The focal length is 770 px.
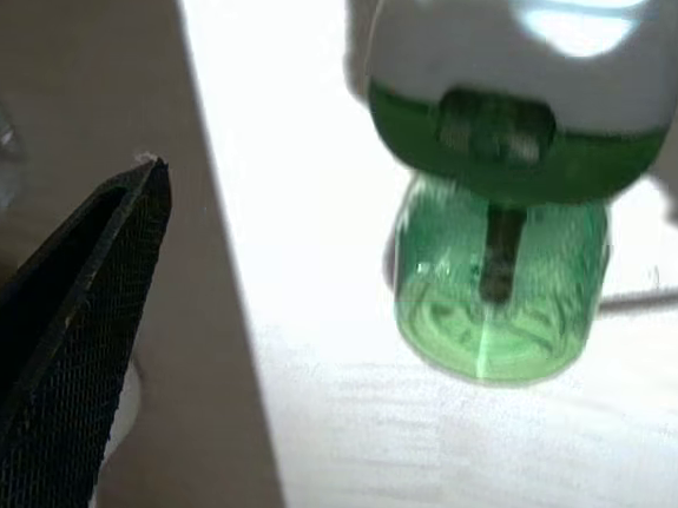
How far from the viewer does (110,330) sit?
0.103 metres

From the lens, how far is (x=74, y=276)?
0.331 feet

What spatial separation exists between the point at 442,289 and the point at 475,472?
0.191 m

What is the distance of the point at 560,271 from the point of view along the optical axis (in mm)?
156

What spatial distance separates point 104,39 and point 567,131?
200 mm

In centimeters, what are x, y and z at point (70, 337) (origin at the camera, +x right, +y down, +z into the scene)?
(-3.0, 0.9, 9.0)

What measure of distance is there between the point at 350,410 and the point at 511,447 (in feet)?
0.225

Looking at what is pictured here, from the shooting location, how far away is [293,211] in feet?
0.922

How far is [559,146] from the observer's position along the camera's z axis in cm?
11.6

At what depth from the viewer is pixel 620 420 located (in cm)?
28.1

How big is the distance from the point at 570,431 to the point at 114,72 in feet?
0.706

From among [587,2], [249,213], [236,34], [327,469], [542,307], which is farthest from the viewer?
[327,469]

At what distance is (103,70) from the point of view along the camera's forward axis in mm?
276

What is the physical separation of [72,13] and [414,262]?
17.4 cm

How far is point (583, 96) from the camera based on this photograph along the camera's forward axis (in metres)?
0.111

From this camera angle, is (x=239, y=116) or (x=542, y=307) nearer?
(x=542, y=307)

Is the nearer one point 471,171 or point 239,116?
point 471,171

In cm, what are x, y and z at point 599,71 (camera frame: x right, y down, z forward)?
(3.8, -2.7, 10.9)

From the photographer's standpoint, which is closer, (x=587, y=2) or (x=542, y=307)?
(x=587, y=2)

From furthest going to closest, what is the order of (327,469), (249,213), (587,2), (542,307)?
(327,469)
(249,213)
(542,307)
(587,2)

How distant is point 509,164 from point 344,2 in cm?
12.7

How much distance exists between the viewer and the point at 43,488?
0.275 feet

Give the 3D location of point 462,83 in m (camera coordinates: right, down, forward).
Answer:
(0.019, -0.026, 0.116)
